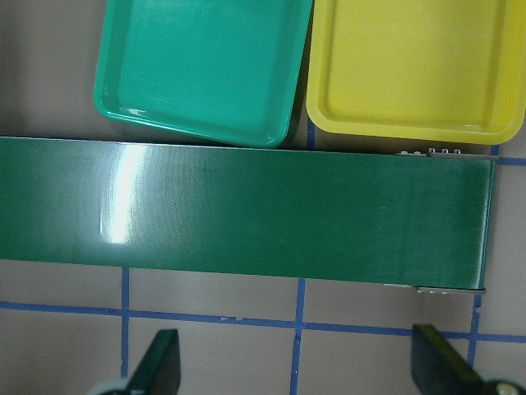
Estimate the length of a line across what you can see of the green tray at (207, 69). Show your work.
True size ≈ 25.4 cm
Opposite edges: (100, 47), (297, 76)
Size in pixels = √((297 − 100)² + (76 − 47)²) = 199 px
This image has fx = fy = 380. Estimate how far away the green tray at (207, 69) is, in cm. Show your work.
Depth = focal length × true size / size in pixels = 380 × 25.4 / 199 = 48.5 cm
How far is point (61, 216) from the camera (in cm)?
45.8
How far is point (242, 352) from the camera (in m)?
0.540
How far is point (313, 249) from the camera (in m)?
0.445
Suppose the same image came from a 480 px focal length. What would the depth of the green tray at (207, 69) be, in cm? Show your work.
Depth = focal length × true size / size in pixels = 480 × 25.4 / 199 = 61.3 cm
